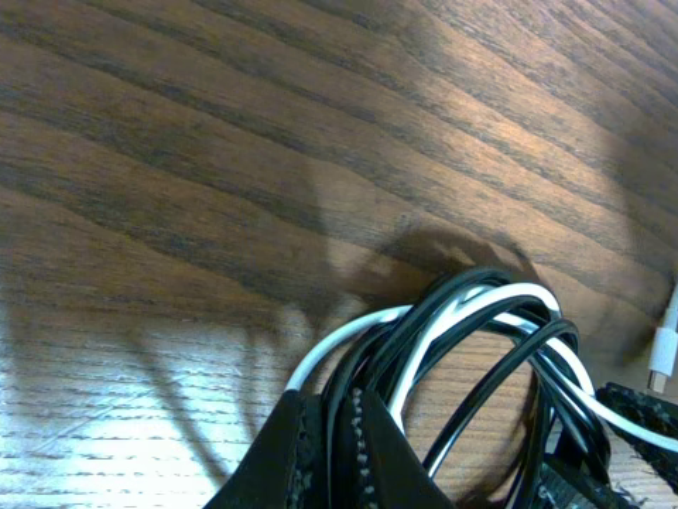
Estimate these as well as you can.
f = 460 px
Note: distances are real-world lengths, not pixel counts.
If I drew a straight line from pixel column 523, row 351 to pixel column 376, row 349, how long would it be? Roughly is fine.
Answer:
5 centimeters
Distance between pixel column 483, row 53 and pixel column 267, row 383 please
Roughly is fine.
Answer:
10 centimeters
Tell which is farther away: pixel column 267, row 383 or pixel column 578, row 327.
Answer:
pixel column 578, row 327
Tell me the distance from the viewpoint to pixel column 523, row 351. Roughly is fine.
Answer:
13 centimeters
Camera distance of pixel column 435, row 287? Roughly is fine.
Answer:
12 centimeters
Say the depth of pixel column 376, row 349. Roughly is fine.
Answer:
12 centimeters
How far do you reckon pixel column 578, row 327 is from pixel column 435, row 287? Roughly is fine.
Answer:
7 centimeters
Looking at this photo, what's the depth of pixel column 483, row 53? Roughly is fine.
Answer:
12 centimeters
